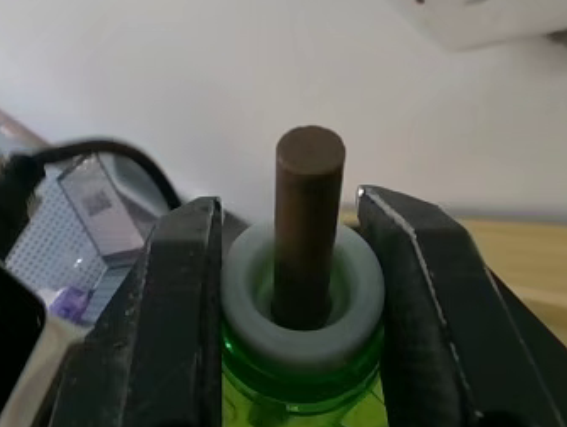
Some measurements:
pixel [540, 78] depth value: 0.327 meters
larger camera distance the brown wick located at [308, 187] or pixel [313, 24]: pixel [313, 24]
pixel [539, 188] depth estimate: 0.441 meters
